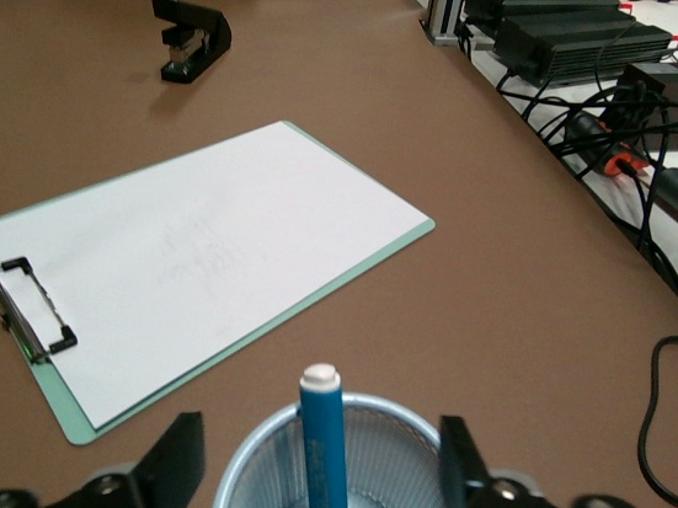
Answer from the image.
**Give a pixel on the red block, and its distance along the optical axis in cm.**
I can't answer that: there isn't a red block in the photo.

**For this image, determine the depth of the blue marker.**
16.7 cm

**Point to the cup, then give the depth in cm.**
(255, 479), 18.0 cm

